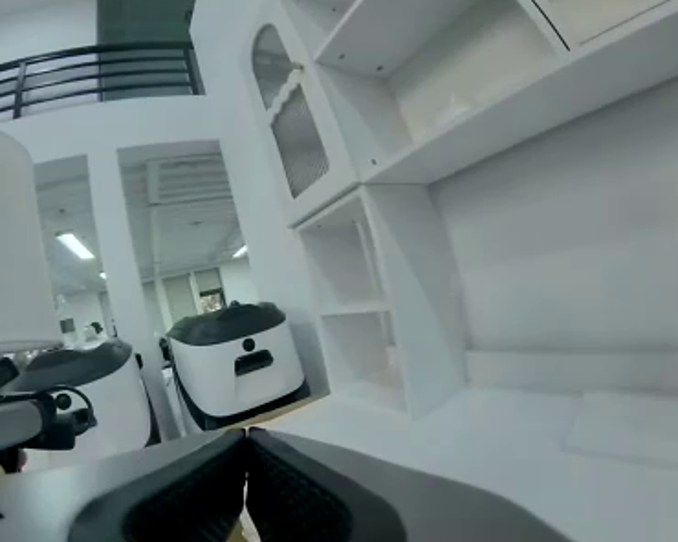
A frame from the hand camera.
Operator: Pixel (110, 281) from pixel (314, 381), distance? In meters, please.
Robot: 1.34 m.
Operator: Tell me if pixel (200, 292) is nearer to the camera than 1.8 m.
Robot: Nope.
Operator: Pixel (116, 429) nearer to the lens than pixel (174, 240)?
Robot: Yep.
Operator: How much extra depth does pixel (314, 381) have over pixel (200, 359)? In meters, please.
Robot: 0.34 m.
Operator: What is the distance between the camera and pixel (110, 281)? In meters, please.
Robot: 1.29 m.
